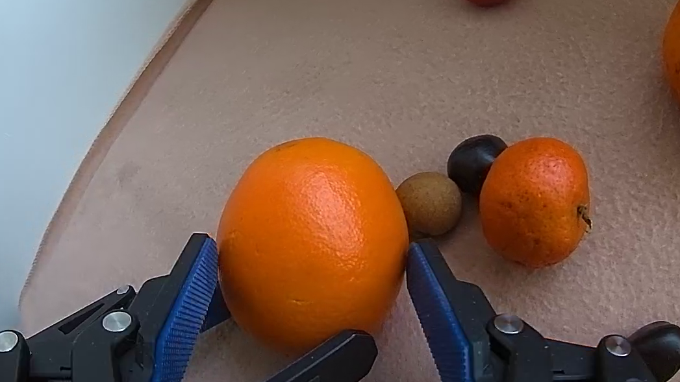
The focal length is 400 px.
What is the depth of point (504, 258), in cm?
12.4
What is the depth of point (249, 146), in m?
0.210
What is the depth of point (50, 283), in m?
0.250
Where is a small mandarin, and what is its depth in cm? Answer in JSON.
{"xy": [534, 201], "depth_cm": 9.8}
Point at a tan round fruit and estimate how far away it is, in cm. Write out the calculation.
Pixel: (429, 204)
Edges: (421, 171), (443, 235)
Apparent span = √((443 − 421)² + (235 − 171)²) = 68 px
Physical span ≈ 2.4 cm
Depth = focal length × physical span ÷ apparent span = 400 × 2.4 ÷ 68 = 14.1 cm
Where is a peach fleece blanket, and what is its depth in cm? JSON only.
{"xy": [338, 71], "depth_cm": 20.4}
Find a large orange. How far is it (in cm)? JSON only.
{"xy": [312, 243], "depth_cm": 10.7}
